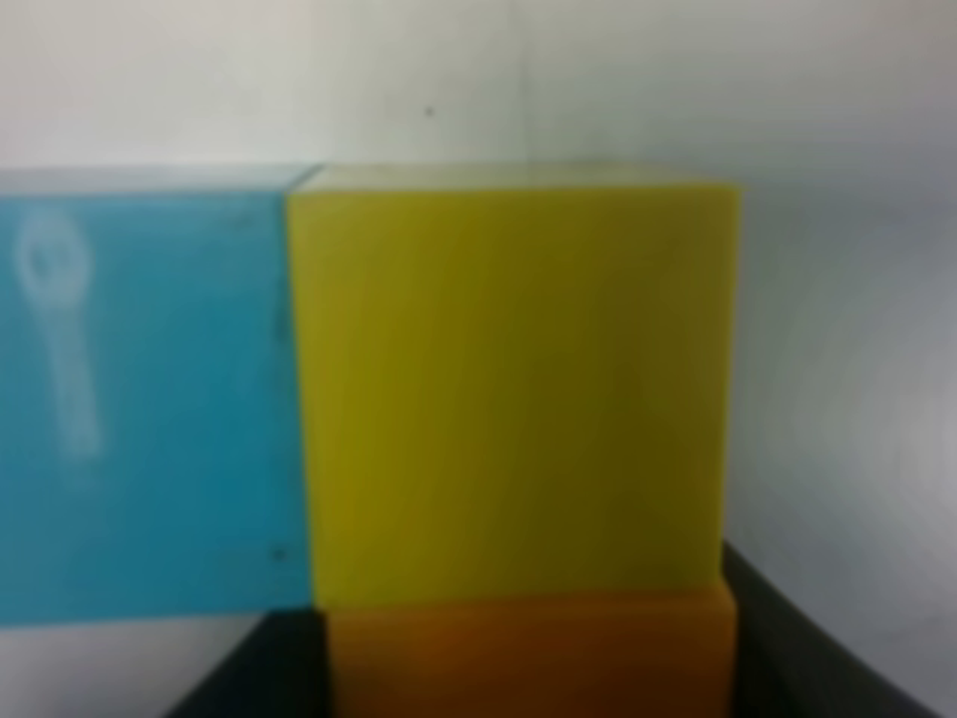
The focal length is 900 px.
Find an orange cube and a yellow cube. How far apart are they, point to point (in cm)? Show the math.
Orange cube: at (531, 651), depth ≈ 8.8 cm
Yellow cube: at (509, 389), depth ≈ 8.3 cm
Gap across the image ≈ 2.6 cm
Depth gap = 8.8 - 8.3 = 0.5 cm
Distance = sqrt(gap across the image^2 + depth gap^2) = sqrt(2.6^2 + 0.5^2) = 2.6 cm
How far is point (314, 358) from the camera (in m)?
0.08
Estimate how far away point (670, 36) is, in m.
0.12
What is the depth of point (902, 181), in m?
0.12
